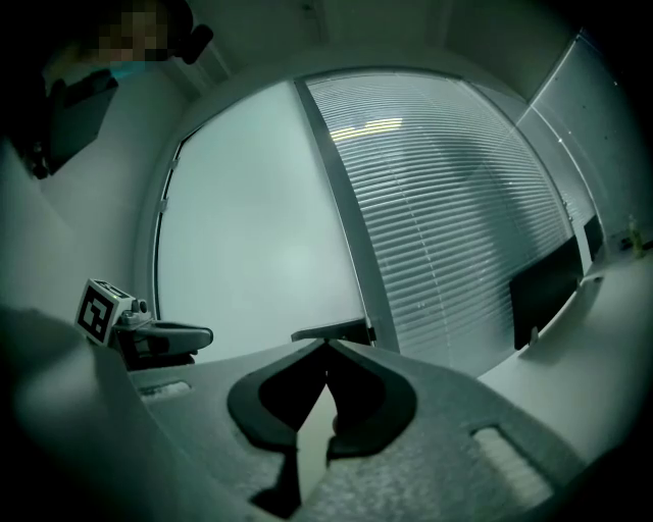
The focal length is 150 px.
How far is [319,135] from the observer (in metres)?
0.469

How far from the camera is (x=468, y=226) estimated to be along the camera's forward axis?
0.366 m

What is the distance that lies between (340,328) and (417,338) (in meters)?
0.215

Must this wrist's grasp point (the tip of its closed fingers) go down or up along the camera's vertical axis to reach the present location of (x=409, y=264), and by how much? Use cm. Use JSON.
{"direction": "up", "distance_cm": 4.1}

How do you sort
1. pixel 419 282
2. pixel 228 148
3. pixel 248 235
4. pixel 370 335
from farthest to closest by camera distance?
pixel 228 148 > pixel 248 235 > pixel 419 282 > pixel 370 335

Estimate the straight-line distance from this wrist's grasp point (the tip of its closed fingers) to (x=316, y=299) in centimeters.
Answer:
28.0

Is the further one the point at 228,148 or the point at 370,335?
the point at 228,148

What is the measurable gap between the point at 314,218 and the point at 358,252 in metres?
0.153

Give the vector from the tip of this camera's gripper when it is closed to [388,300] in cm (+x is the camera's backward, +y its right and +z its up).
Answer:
(-25.2, 15.4, -4.7)

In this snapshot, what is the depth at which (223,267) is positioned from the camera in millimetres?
426

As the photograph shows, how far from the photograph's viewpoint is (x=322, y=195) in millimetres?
426

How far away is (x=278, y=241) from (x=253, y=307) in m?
0.200

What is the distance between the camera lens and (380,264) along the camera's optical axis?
0.381m

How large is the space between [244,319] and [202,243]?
31.4cm

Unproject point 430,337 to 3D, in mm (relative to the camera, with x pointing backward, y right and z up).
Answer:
(-333, 265, -204)

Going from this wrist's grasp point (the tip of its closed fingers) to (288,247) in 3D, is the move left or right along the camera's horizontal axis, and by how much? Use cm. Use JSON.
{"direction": "left", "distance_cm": 10.3}

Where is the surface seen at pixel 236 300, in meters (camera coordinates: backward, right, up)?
(-0.405, -0.271, -0.119)

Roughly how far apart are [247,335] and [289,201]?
41.3cm

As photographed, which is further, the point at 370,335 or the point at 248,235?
the point at 248,235

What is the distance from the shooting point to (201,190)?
501 millimetres

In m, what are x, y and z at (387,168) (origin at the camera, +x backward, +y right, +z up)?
(-0.424, 0.184, 0.286)

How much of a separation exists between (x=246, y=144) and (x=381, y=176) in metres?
0.561

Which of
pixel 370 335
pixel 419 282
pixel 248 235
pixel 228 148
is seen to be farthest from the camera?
pixel 228 148

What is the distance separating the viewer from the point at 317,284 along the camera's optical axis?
38.7cm

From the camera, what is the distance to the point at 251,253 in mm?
422

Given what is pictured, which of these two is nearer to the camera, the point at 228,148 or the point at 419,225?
the point at 419,225

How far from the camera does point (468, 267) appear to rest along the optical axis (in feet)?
1.144
